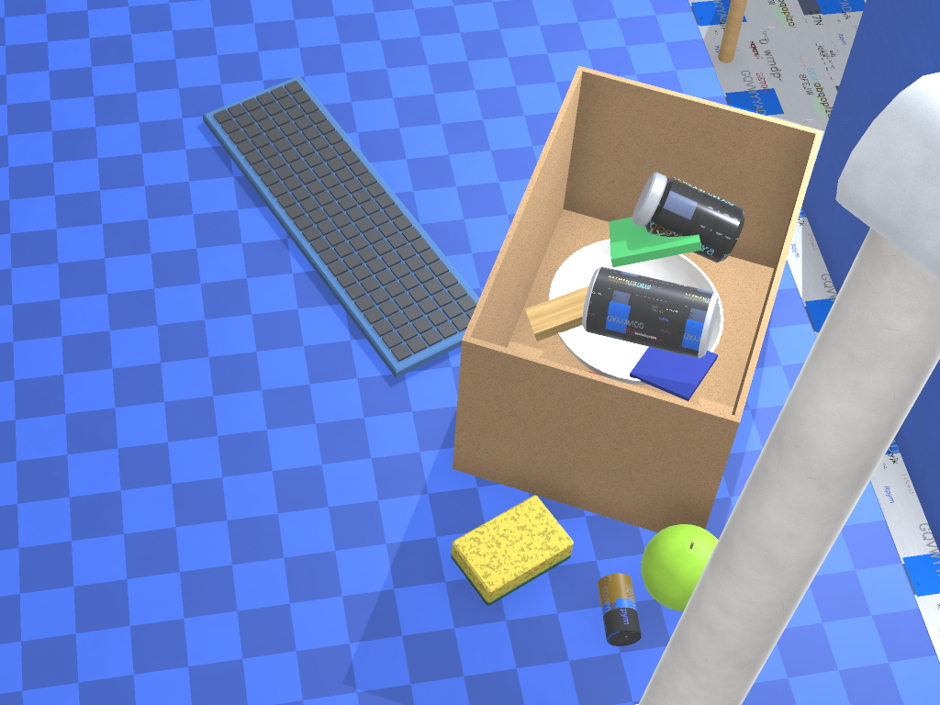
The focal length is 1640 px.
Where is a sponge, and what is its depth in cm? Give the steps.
Pixel: (511, 550)
Endpoints: (465, 576), (557, 522)
Size in the image = sqrt((557 - 465)^2 + (576 - 522)^2) = 107 px
Physical size: about 10.5 cm
Depth = focal length * physical size / size in the image = 1640 * 10.5 / 107 = 160.9 cm
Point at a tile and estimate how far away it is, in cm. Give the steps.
Pixel: (673, 371)
Endpoints: (644, 353), (702, 378)
Size in the image = sqrt((702 - 644)^2 + (378 - 353)^2) = 63 px
Physical size: about 6.5 cm
Depth = focal length * physical size / size in the image = 1640 * 6.5 / 63 = 169.2 cm
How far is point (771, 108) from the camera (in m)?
2.92
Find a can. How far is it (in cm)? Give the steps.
Pixel: (650, 312)
Endpoints: (585, 297), (712, 326)
Size in the image = sqrt((712 - 585)^2 + (326 - 297)^2) = 130 px
Physical size: about 12.5 cm
Depth = focal length * physical size / size in the image = 1640 * 12.5 / 130 = 157.7 cm
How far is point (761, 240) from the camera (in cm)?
181.6
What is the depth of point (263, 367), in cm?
173.5
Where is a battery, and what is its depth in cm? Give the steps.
Pixel: (619, 609)
Endpoints: (613, 573), (625, 645)
Size in the image = sqrt((625 - 613)^2 + (645 - 573)^2) = 73 px
Physical size: about 6.8 cm
Depth = focal length * physical size / size in the image = 1640 * 6.8 / 73 = 152.8 cm
